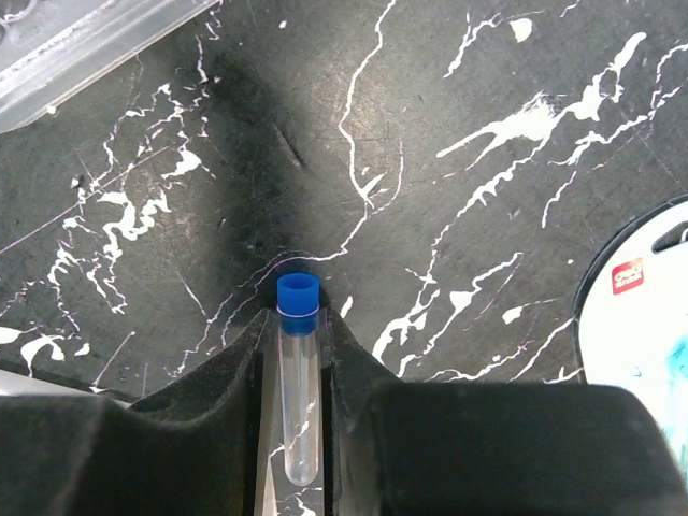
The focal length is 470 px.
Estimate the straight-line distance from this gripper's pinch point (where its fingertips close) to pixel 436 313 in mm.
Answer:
48

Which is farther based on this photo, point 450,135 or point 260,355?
point 450,135

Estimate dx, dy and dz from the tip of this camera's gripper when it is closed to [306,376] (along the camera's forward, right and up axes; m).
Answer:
(0.006, 0.003, -0.020)

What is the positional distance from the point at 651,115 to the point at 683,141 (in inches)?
0.60

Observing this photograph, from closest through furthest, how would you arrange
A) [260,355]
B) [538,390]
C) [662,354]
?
[538,390] → [260,355] → [662,354]

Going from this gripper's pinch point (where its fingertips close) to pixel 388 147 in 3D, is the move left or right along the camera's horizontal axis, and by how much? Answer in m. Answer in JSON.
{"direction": "right", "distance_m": 0.028}

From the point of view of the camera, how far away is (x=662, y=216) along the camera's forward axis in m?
0.157

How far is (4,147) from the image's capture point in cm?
11.7

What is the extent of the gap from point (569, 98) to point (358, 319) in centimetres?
9.2

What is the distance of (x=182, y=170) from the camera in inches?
5.01

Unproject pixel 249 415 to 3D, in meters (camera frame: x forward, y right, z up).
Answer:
(0.091, -0.019, -0.031)

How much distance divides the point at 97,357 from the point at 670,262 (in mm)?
196

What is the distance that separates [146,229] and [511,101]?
0.363 ft

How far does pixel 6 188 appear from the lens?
12.2 centimetres

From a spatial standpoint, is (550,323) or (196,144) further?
(550,323)

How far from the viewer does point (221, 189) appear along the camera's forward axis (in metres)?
0.131

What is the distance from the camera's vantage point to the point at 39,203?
125mm

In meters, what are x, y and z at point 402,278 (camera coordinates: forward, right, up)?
(0.153, 0.019, -0.007)

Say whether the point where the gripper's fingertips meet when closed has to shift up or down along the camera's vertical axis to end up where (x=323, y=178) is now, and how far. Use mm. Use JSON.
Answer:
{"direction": "up", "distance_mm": 42}

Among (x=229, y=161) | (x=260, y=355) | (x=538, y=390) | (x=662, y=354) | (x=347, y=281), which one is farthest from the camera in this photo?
(x=662, y=354)

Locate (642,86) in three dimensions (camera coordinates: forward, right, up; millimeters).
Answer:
(139, 86, 50)

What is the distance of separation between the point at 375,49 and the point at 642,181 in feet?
0.314

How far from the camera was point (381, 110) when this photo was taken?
0.426 ft

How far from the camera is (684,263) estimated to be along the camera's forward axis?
16.5cm

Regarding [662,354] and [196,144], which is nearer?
[196,144]

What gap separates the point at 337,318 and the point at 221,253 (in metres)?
0.040

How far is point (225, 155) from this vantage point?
5.03 inches
